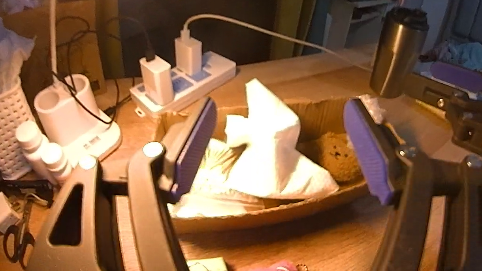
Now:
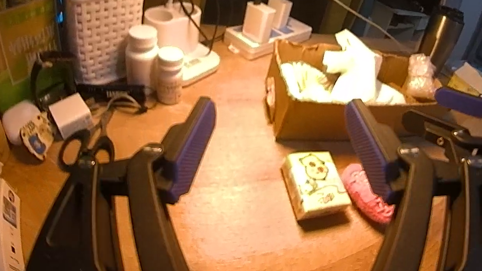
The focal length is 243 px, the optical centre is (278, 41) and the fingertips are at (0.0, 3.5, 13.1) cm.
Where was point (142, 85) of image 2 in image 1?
[45, 179]
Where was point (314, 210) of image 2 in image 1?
out of view
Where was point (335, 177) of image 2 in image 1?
out of view
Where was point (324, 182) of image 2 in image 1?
out of view
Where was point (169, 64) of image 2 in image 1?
[52, 166]
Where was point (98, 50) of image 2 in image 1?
[4, 150]
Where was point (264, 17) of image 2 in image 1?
[156, 78]
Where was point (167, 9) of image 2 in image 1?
[55, 89]
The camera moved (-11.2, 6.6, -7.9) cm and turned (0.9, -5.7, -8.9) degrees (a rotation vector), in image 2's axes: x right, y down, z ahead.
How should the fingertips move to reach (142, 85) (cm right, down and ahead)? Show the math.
Match in image 1: (45, 179)
Lens distortion: too large to triangulate
Depth ≈ 23.6 cm
Right of the camera ≈ -15.1 cm
Down from the camera ≈ 4.9 cm
From the fingertips = (right, down, depth) - fingertips = (-15.1, 4.9, 23.6) - (0.0, 3.5, 13.1) = (-15.1, 1.4, 10.5) cm
Would the fingertips close on that exact spot? no
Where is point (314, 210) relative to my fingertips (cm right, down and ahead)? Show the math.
Match in image 1: out of view, so can't triangulate
Depth ≈ 15.7 cm
Right of the camera ≈ 2.9 cm
Down from the camera ≈ 13.4 cm
From the fingertips = (right, down, depth) - fingertips = (2.9, 13.4, 15.7) - (0.0, 3.5, 13.1) = (2.9, 9.9, 2.6) cm
Would the fingertips close on that exact spot? no
